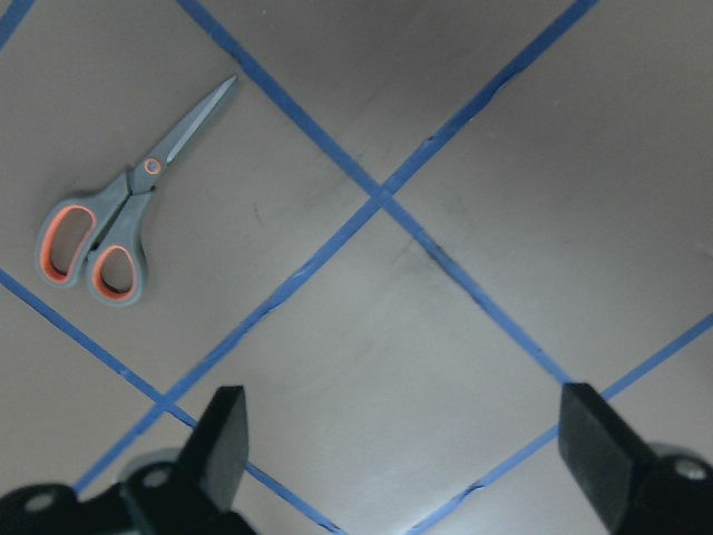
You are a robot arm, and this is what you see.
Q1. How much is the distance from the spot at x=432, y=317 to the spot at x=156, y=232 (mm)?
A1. It comes to 210 mm.

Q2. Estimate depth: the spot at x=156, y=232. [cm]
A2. Around 36.9 cm.

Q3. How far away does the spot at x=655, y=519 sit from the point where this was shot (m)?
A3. That's 0.079 m.

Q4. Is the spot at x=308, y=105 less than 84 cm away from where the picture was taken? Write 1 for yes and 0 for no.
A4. 1

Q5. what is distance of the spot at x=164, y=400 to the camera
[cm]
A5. The spot at x=164, y=400 sits about 41.3 cm away.

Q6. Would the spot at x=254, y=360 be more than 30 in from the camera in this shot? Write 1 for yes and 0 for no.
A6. 0

